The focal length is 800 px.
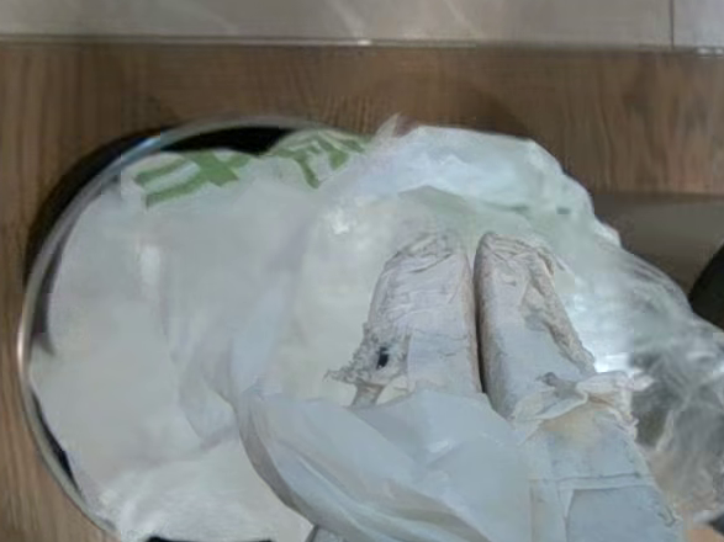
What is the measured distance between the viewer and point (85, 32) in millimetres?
616

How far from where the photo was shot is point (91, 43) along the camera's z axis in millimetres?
618

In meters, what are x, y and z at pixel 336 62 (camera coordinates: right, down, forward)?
(-0.022, -0.174, 0.679)

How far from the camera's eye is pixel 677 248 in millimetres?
454

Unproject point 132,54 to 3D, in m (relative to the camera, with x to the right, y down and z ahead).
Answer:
(-0.175, -0.165, 0.628)

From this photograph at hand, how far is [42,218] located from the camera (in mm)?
601

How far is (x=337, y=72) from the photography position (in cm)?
67.9

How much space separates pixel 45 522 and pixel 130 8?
0.402m

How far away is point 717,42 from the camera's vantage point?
2.559 ft

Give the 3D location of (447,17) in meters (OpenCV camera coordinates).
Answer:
(0.075, -0.222, 0.710)

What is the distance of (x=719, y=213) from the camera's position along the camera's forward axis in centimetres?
47.4

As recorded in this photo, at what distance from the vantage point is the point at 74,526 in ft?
2.058

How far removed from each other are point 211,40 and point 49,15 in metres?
0.118

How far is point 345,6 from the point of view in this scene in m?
0.681

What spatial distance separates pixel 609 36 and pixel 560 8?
5.7 centimetres
